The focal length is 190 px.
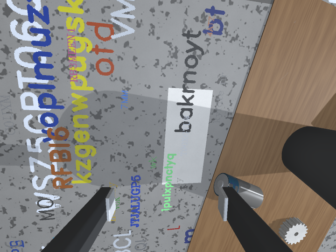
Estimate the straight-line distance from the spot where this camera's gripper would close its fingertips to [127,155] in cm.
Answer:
6.9

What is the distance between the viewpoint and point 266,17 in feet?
0.606

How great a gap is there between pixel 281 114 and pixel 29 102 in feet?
0.831

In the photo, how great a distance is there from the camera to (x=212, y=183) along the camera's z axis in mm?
226

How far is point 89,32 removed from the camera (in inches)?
6.32

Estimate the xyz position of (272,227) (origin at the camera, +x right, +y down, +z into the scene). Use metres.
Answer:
(0.144, 0.141, 0.266)

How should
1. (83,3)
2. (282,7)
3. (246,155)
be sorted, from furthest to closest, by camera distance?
(246,155) → (282,7) → (83,3)

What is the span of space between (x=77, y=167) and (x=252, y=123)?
7.49 inches

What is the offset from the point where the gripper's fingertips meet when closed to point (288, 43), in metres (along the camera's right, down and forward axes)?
(0.123, -0.138, 0.048)

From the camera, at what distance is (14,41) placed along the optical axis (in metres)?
0.153

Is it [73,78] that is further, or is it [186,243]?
[186,243]

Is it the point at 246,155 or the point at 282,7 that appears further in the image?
the point at 246,155

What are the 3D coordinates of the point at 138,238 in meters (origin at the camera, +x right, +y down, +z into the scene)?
(-0.035, 0.135, 0.230)

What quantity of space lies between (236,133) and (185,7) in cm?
13.5

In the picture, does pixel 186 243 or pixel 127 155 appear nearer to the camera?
pixel 127 155

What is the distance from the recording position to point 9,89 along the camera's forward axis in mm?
161

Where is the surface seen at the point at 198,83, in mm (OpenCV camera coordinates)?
(31, -43, 190)

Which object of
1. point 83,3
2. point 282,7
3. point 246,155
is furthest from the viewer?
point 246,155

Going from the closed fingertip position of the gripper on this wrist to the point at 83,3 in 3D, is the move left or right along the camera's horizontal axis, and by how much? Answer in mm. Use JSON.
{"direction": "left", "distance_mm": 67}

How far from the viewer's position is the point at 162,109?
191mm

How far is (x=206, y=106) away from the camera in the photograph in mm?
199

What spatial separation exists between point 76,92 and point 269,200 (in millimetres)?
260

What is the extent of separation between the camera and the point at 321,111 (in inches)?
8.91

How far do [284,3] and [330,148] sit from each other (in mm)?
143

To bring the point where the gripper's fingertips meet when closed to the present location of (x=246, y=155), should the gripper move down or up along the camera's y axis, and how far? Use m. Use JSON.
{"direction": "up", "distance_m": 0.020}

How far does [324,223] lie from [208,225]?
18.6 cm

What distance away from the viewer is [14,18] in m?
0.149
